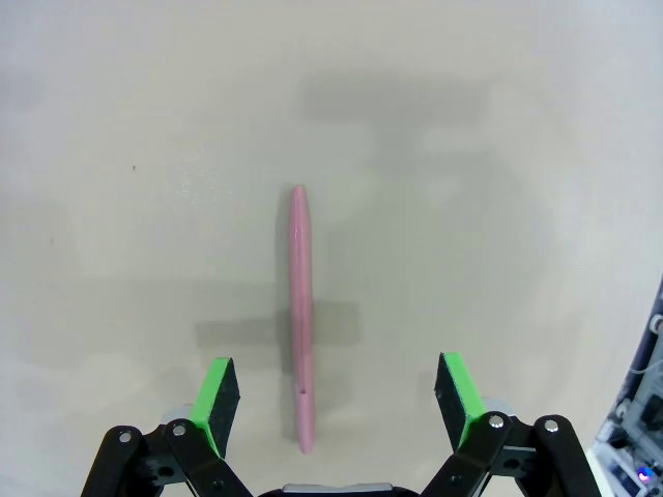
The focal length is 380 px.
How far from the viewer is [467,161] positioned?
6.31 inches

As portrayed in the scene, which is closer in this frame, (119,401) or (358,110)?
(358,110)

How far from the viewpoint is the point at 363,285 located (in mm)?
173

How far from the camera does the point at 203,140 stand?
147 millimetres

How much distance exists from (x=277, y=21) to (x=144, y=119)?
7.1cm

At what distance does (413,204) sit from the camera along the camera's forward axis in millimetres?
164

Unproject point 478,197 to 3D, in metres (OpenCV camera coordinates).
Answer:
(0.069, -0.029, 0.166)

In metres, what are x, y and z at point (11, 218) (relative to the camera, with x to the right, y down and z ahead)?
(-0.168, -0.021, 0.145)

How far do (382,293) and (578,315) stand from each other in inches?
5.05

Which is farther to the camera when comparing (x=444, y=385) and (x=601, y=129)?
(x=601, y=129)

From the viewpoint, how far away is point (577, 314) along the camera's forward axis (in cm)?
19.2

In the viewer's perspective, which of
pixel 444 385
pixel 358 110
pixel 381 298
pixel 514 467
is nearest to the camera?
pixel 514 467

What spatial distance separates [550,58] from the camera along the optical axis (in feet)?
0.485

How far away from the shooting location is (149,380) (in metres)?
0.178

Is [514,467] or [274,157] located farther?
[274,157]

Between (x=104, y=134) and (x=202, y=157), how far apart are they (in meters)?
0.050

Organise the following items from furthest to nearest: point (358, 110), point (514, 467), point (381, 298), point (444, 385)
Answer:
point (381, 298), point (358, 110), point (444, 385), point (514, 467)

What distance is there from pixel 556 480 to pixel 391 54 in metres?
0.164

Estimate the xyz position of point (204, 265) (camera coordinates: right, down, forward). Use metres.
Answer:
(-0.057, 0.003, 0.163)

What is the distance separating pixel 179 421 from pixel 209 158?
0.105m

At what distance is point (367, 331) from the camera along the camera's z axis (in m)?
0.180

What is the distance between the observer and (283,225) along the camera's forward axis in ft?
0.530

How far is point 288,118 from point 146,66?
0.225ft
